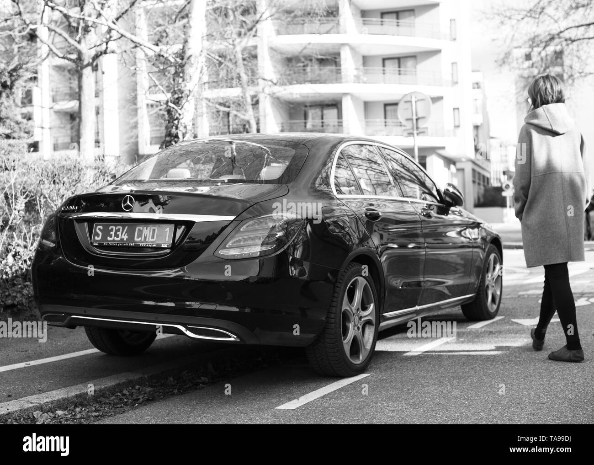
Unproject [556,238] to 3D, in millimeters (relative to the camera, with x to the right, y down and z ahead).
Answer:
(1787, 41, 5395)

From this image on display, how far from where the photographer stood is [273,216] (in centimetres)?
440

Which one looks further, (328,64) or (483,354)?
(328,64)

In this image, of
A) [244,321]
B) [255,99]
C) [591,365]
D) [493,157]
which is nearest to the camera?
[244,321]

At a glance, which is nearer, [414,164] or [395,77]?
[414,164]

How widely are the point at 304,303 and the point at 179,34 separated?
47.0 ft

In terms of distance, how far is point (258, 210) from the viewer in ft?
14.4

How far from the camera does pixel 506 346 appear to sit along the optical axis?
19.8 ft

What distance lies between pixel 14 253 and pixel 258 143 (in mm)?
3942

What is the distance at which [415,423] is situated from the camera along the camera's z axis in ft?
12.7

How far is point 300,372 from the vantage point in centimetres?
529

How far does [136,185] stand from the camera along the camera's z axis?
4.88 meters

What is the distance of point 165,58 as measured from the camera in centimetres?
1262

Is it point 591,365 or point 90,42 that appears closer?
point 591,365

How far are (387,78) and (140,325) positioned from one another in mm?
43423

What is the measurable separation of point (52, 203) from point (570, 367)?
5.61 m

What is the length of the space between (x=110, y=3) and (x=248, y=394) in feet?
38.5

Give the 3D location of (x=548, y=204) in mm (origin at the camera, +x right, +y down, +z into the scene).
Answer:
(1744, -194, 5449)

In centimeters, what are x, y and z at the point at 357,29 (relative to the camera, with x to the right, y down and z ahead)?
(355, -1202, 4638)

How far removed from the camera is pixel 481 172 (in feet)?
238

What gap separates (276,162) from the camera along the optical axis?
4949 mm

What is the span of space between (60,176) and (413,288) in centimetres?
456

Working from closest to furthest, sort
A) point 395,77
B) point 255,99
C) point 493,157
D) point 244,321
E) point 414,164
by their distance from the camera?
point 244,321 → point 414,164 → point 255,99 → point 395,77 → point 493,157
